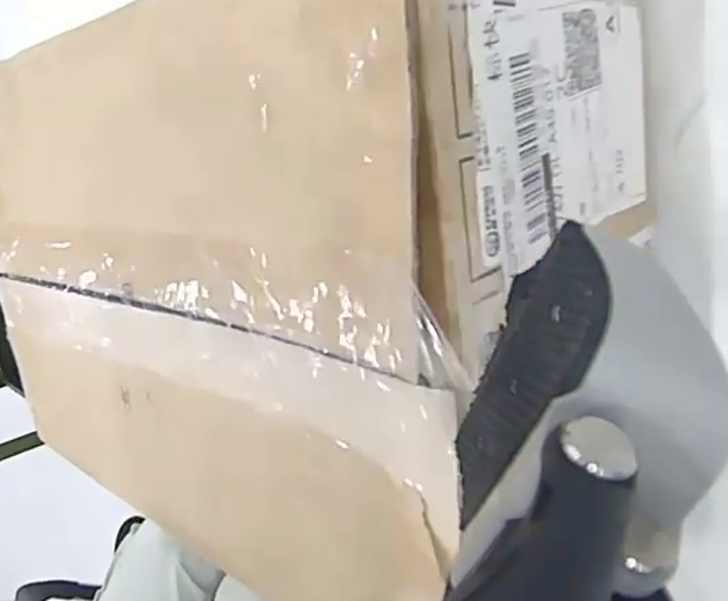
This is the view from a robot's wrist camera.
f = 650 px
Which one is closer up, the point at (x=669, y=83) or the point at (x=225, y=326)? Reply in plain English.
The point at (x=225, y=326).
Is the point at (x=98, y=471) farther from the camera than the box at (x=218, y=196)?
yes
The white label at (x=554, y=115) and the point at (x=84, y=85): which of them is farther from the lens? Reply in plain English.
The point at (x=84, y=85) is farther.
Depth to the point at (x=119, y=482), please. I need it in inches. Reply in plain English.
About 13.1 inches from the camera.
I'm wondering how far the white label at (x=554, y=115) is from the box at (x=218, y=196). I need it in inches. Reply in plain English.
Best guess: 4.3 inches.
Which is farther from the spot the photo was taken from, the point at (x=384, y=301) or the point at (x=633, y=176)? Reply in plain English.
The point at (x=633, y=176) is further away.
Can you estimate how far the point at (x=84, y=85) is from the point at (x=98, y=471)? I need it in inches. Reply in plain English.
The distance is about 8.4 inches.
